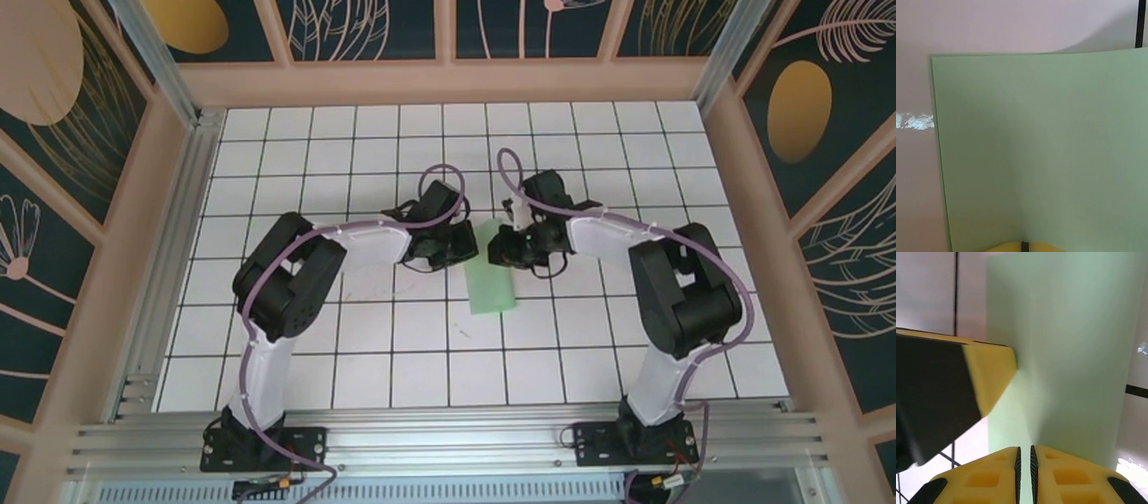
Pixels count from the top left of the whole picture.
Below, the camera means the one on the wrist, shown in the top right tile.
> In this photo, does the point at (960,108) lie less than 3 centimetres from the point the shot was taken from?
No
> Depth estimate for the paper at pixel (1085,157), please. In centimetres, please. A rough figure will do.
10 centimetres
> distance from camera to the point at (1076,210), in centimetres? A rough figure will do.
10 centimetres
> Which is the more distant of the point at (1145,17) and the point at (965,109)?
The point at (1145,17)
